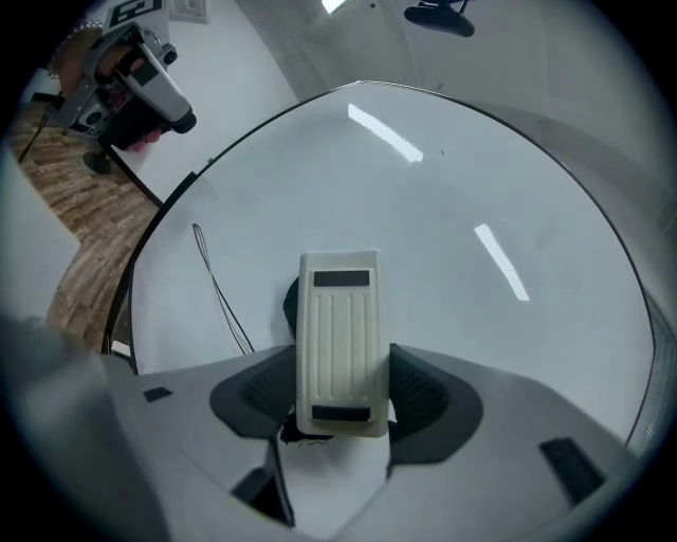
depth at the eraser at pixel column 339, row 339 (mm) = 84
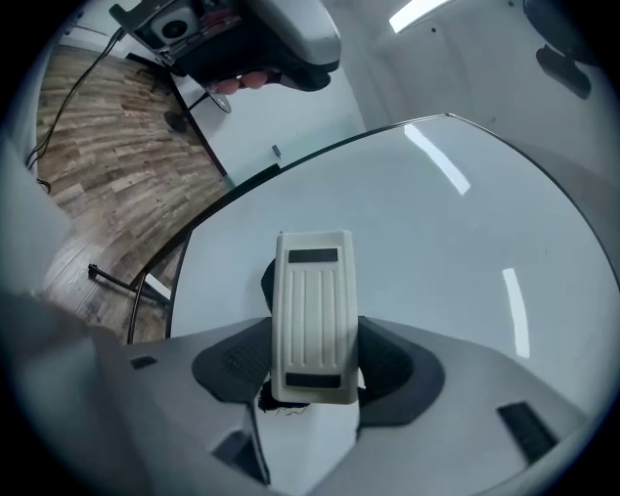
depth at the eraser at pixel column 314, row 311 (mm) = 85
